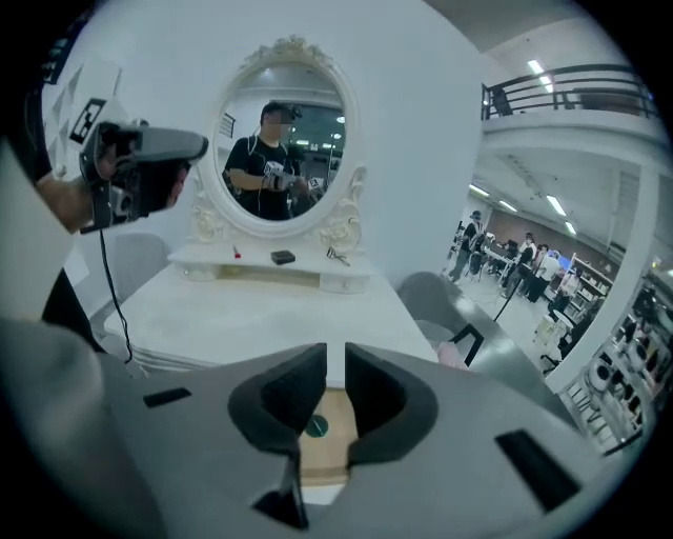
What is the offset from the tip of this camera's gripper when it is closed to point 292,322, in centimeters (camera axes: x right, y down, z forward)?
(-11.1, 9.7, 30.5)

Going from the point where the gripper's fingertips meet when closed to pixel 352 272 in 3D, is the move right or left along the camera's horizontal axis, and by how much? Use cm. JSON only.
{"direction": "right", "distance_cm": 6.1}

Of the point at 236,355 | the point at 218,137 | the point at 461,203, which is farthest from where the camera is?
the point at 461,203

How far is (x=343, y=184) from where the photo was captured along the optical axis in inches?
19.27

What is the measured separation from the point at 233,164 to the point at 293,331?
58.8 centimetres

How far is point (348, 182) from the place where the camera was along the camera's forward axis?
484 millimetres

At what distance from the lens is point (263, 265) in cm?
47.9

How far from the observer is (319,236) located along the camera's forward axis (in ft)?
1.863

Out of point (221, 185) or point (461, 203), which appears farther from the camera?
point (461, 203)

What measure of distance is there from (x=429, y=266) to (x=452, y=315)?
306 millimetres

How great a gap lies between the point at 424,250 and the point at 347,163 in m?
0.496

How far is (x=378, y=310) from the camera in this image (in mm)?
497

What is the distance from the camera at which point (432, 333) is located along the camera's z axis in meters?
0.756

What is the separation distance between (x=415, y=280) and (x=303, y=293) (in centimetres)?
53.2

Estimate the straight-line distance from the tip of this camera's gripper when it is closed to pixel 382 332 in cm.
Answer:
36.2

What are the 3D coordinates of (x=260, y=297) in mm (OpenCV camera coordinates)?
(-240, 94, 470)

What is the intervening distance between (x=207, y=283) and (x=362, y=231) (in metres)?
0.594

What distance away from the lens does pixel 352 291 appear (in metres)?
0.546

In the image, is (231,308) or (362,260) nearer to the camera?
(231,308)

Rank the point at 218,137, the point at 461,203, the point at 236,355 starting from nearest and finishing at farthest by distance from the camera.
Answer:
1. the point at 236,355
2. the point at 218,137
3. the point at 461,203

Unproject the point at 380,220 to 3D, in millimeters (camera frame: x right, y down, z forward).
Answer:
(164, -177, 570)

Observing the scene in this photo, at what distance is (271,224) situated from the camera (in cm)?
53.5

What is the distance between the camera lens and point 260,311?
1.392ft

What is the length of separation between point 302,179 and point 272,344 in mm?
521

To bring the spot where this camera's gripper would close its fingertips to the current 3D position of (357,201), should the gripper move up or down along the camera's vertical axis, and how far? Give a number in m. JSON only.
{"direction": "up", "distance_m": 0.280}

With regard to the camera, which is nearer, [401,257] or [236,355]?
[236,355]

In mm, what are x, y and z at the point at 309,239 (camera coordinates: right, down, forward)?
(-97, -103, 569)
